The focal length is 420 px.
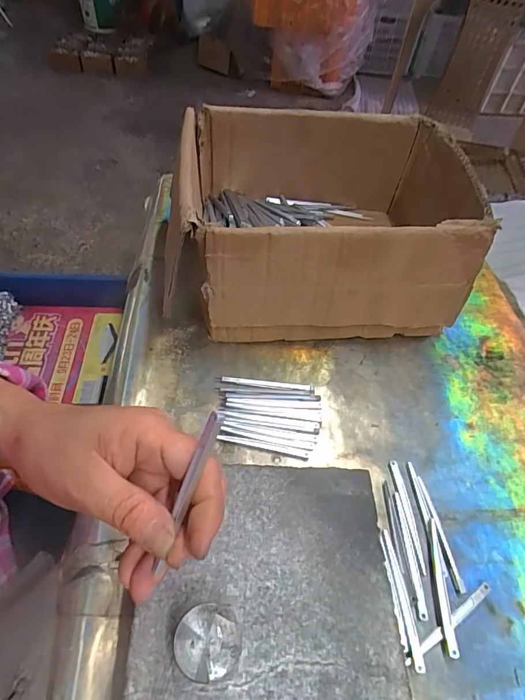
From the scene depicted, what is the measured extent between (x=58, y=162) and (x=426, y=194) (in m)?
1.334

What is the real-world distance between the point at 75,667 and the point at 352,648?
0.173m

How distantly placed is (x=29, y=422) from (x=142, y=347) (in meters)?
0.200

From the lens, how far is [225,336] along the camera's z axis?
17.04 inches

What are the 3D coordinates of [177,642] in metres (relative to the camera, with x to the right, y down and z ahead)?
(-0.044, 0.152, 0.220)

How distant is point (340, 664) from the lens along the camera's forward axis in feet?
0.770

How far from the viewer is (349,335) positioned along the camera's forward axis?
1.467 feet

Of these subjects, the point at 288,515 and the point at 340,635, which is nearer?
the point at 340,635

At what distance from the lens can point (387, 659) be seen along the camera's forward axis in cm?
23.7

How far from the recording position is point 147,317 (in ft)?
1.462

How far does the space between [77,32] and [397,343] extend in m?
2.087

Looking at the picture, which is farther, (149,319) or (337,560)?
(149,319)

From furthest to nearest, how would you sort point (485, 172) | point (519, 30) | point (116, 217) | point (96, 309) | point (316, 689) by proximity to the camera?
1. point (519, 30)
2. point (116, 217)
3. point (485, 172)
4. point (96, 309)
5. point (316, 689)

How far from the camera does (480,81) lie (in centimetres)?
105.0

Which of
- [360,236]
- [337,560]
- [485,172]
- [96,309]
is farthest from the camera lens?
[485,172]

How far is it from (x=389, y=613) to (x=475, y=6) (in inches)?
49.69

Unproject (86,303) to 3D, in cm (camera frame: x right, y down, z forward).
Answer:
(-32.7, -8.7, 78.8)

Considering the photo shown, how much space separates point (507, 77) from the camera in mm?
2016

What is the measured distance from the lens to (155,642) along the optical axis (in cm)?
23.5

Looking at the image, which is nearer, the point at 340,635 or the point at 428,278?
the point at 340,635

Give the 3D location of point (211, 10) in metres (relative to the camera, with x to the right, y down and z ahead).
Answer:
(-0.196, -1.305, 1.634)

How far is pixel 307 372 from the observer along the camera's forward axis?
42.7 cm

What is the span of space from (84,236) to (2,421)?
3.753 ft
